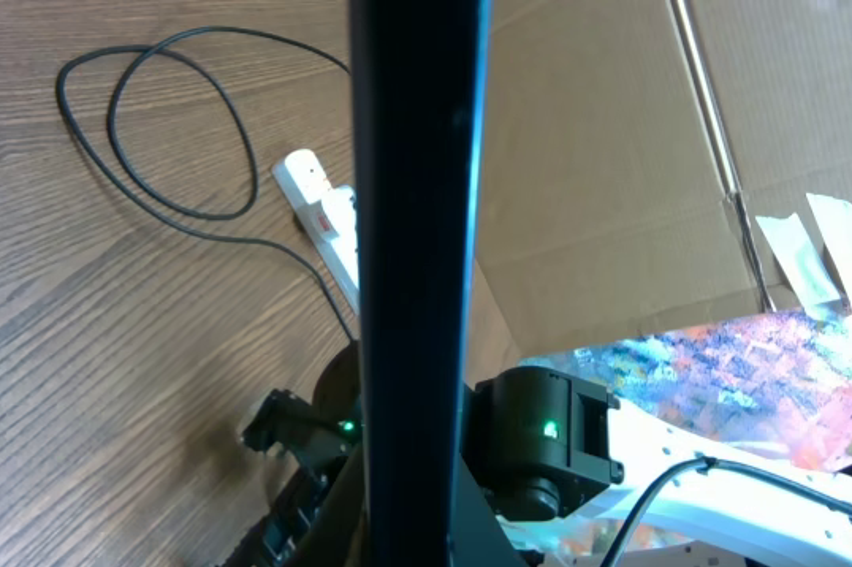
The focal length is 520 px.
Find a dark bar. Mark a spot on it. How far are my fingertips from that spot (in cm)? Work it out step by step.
Where the fingertips would meet: at (407, 468), depth ~ 9.5 cm
Dark bar: at (417, 40), depth ~ 4.2 cm
Forward = object depth - fingertip depth = 4.2 - 9.5 = -5.3 cm
Right of the fingertips ~ 0.1 cm
Down from the fingertips ~ -5.4 cm
Distance = sqrt(forward**2 + right**2 + down**2) = sqrt((-5.3)**2 + 0.1**2 + (-5.4)**2) = 7.6 cm
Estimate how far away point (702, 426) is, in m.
1.001
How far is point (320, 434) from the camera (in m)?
0.347
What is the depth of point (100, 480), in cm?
35.1
